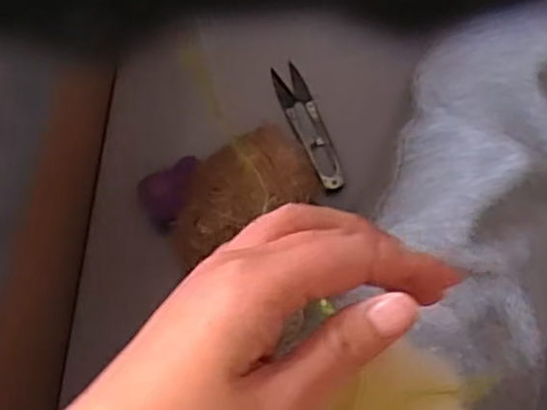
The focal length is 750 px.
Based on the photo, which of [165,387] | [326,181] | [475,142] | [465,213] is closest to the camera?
[165,387]

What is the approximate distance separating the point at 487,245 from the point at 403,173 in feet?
0.26

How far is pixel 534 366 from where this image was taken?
0.38m

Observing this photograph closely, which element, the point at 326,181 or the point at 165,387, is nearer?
the point at 165,387

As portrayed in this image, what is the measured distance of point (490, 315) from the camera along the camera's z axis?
374 mm

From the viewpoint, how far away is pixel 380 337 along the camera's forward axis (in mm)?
232

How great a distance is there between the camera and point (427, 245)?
1.212ft

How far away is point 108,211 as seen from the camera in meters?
0.53

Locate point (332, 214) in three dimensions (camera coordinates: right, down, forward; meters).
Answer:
(0.022, 0.003, 0.278)

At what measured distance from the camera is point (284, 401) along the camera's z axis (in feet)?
0.72

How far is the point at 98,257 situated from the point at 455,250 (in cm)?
25.8

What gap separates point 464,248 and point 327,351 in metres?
0.16

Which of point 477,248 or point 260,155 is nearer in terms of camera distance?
point 477,248

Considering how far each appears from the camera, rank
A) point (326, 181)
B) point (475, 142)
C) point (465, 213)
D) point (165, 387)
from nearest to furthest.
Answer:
point (165, 387) < point (465, 213) < point (475, 142) < point (326, 181)

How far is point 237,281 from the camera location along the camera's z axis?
224 mm

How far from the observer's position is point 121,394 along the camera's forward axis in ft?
0.73

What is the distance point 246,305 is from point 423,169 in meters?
0.22

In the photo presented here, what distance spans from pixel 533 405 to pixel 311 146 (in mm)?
230

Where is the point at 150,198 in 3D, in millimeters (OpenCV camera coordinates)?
(-82, -4, 509)

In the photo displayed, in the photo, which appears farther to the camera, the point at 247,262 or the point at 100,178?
the point at 100,178

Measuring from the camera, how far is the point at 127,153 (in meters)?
0.56

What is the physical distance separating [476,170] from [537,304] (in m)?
0.08

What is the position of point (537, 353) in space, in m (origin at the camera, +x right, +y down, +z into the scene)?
(0.135, 0.076, 0.381)
